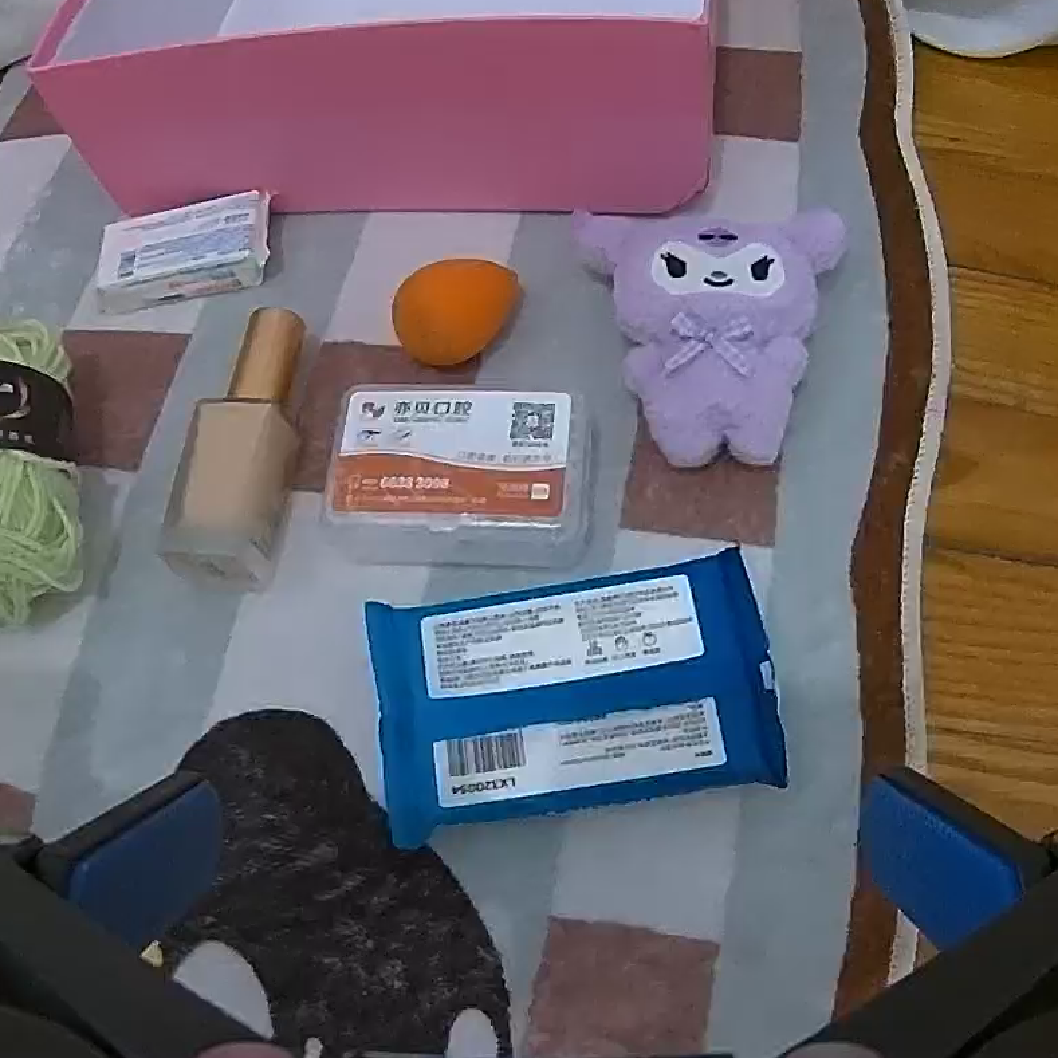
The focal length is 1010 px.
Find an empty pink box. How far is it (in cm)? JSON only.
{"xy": [404, 130], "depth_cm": 37.5}
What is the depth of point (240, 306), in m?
0.43
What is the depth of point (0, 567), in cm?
33.2
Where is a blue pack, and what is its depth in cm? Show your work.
Pixel: (574, 696)
Edge pixels: (379, 728), (774, 666)
Span in pixels = √((774 − 379)² + (728 − 666)²) = 400 px
Physical span ≈ 12.6 cm
Depth = focal length × physical span / span in pixels = 1010 × 12.6 / 400 = 31.8 cm
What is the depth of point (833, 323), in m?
0.38
